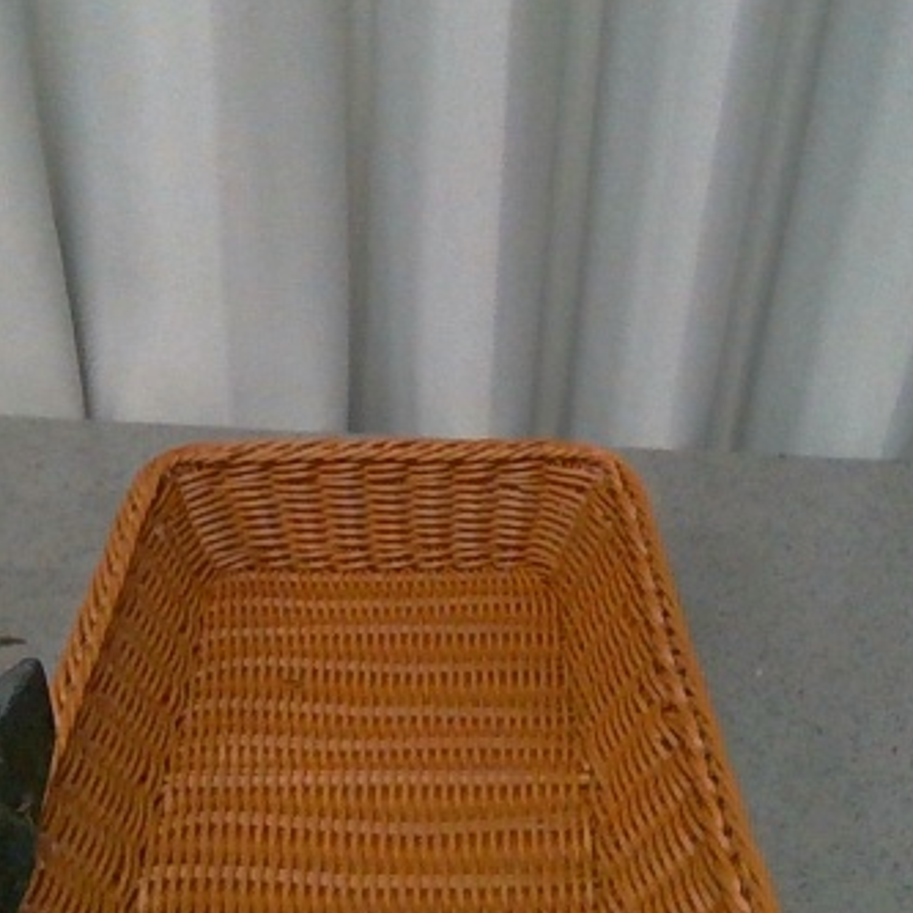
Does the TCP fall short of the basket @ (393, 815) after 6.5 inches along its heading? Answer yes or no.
yes

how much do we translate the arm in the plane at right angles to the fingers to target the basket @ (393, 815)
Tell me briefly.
0.3 inches to the left and 10.4 inches down, roughly.

